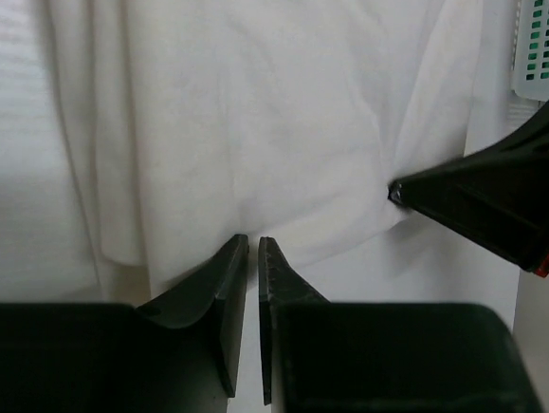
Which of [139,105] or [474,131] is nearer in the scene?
[139,105]

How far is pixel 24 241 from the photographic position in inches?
4.02

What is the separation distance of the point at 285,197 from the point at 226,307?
0.281 feet

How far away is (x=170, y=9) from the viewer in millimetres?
115

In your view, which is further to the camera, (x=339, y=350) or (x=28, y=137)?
(x=28, y=137)

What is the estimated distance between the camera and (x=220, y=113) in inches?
5.52

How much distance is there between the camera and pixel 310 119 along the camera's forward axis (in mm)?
180

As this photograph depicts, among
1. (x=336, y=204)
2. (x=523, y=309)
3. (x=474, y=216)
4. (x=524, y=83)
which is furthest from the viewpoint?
(x=523, y=309)

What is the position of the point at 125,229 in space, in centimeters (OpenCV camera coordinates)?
(-4.9, 0.7, 12.1)

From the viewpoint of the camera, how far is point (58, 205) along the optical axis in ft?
0.351

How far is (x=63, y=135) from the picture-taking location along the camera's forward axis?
0.348 ft

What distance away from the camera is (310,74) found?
0.175 metres

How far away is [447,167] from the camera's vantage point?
0.230 metres

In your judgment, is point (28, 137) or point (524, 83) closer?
point (28, 137)

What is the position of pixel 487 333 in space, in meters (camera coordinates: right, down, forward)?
(0.019, 0.011, 0.033)

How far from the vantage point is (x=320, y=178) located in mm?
190

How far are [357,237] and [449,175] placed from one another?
0.069 m

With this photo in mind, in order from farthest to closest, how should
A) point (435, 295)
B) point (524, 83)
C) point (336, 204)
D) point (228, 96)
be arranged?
point (524, 83), point (435, 295), point (336, 204), point (228, 96)

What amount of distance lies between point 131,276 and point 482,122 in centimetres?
36.5

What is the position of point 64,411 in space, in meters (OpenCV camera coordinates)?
(-0.017, 0.017, 0.030)

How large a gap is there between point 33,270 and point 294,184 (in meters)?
0.111

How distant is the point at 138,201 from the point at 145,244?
0.015 metres
